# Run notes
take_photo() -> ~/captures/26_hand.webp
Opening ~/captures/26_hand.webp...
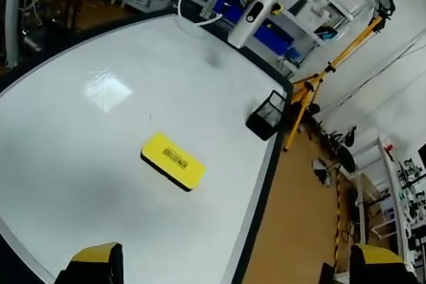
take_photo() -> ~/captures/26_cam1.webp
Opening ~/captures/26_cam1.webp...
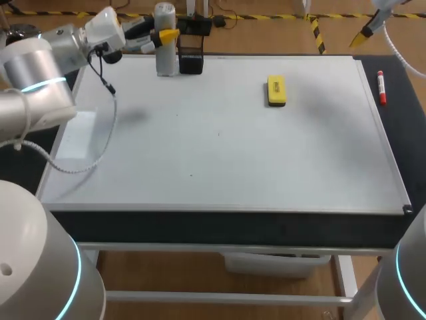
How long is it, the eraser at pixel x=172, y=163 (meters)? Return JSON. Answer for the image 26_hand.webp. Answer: {"value_m": 0.11}
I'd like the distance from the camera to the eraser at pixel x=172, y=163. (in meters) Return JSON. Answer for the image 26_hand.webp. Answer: {"value_m": 0.31}
